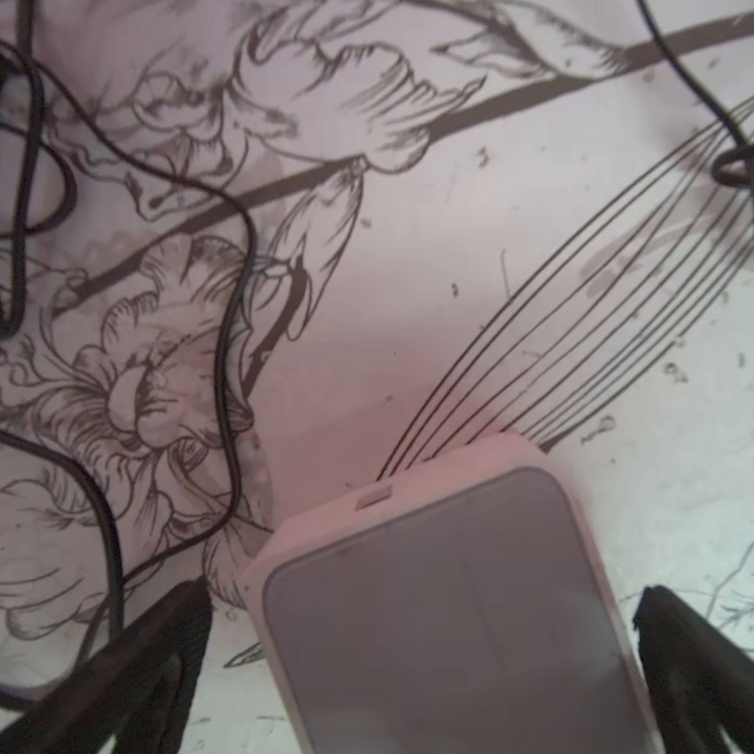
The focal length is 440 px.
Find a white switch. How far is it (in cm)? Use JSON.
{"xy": [443, 622], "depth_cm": 8.9}
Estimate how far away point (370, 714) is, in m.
0.09
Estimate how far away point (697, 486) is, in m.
0.11
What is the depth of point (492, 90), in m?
0.11
